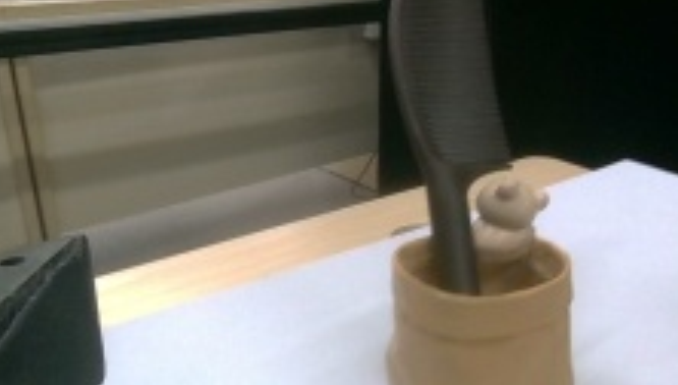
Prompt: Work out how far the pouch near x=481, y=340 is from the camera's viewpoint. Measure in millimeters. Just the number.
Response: 258

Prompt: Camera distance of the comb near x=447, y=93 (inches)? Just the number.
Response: 12.2

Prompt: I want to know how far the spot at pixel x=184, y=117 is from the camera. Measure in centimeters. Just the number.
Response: 154.7

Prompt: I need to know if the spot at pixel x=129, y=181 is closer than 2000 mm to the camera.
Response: yes

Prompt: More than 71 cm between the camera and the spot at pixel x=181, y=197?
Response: yes

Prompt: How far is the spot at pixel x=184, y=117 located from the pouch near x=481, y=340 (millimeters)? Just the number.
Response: 1373

